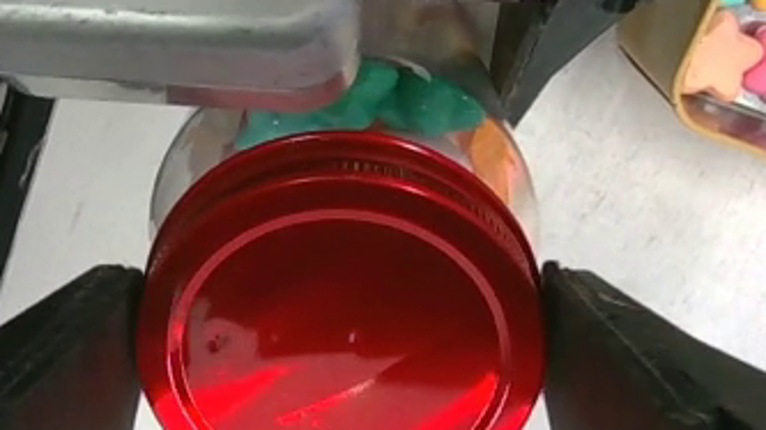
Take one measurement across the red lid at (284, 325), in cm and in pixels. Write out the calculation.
True span ≈ 5.9 cm
Edges: (141, 325), (541, 325)
Apparent span = 541 − 141 = 400 px
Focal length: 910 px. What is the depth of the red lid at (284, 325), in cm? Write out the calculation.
Depth = focal length × true span ÷ apparent span = 910 × 5.9 ÷ 400 = 13.4 cm
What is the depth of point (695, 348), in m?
0.11
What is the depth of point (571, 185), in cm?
26.3
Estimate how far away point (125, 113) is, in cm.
25.9
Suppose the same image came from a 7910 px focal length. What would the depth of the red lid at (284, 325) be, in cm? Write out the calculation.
Depth = focal length × true span ÷ apparent span = 7910 × 5.9 ÷ 400 = 116.7 cm
